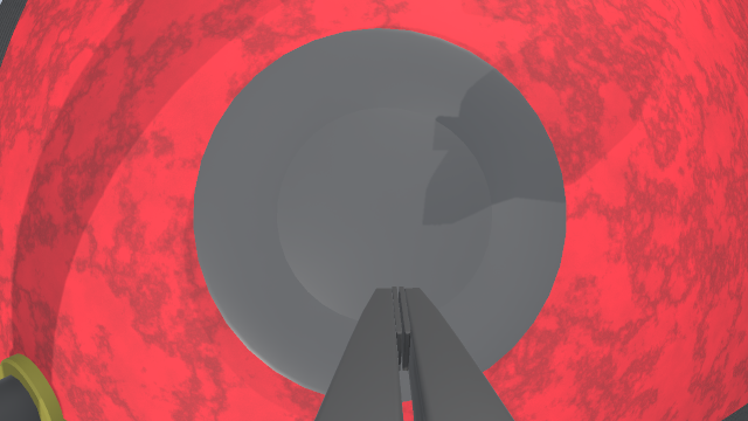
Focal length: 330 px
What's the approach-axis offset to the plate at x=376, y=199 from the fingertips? Around 6.9 centimeters forward.
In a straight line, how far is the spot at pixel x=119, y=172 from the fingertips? It's 19.8 centimeters.
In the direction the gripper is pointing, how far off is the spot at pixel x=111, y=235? 5.5 centimeters forward.
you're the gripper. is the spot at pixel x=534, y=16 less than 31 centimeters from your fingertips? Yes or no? Yes
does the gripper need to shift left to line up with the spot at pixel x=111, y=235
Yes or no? Yes
